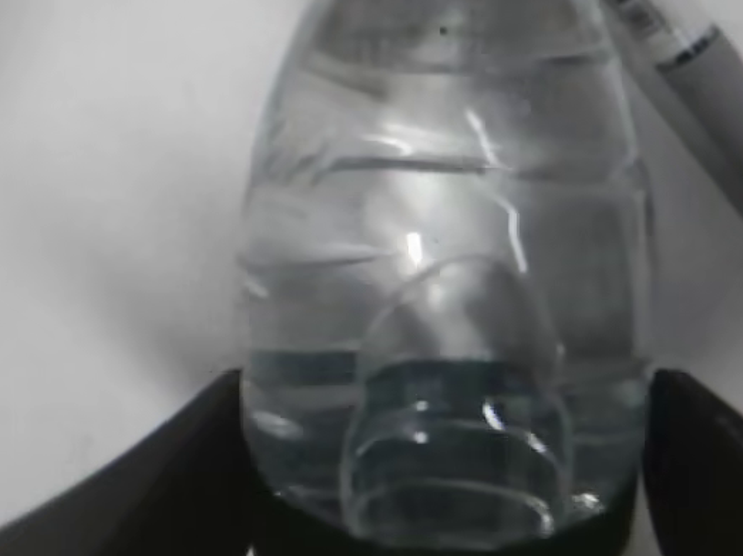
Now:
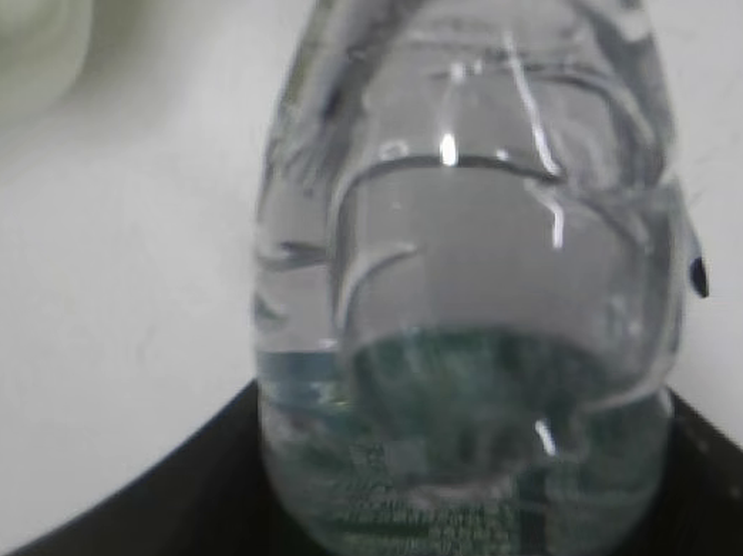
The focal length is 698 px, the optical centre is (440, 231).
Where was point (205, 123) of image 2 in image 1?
[94, 77]
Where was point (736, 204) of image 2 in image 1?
out of view
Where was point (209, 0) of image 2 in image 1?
out of view
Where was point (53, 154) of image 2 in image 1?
out of view
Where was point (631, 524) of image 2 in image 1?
on the gripper
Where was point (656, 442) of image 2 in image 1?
on the gripper
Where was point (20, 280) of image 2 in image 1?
out of view
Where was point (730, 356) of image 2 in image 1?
out of view
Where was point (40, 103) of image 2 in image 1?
out of view
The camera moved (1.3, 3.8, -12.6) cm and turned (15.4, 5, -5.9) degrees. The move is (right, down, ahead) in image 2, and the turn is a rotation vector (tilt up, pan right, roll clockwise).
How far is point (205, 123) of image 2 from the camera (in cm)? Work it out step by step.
Match in image 1: (94, 77)
Lens distortion: small
With the camera's turn undone = (94, 77) rotated by (-15.4, -5, 5.9) degrees = (35, 226)
Parallax in x = 35 − 205 = -170 px
Pixels from centre = 35 − 440 = -405 px
Depth = (focal length × move right − pixels from centre × move ahead) ÷ parallax = (698 × 1.3 − (-405) × (-12.6)) ÷ (-170) = (907.4 − 5103) ÷ (-170) = -4195.6 ÷ (-170) = 24.7 cm
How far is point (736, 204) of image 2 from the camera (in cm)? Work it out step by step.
Match in image 1: out of view, so can't triangulate
Estimated depth ≈ 26.6 cm
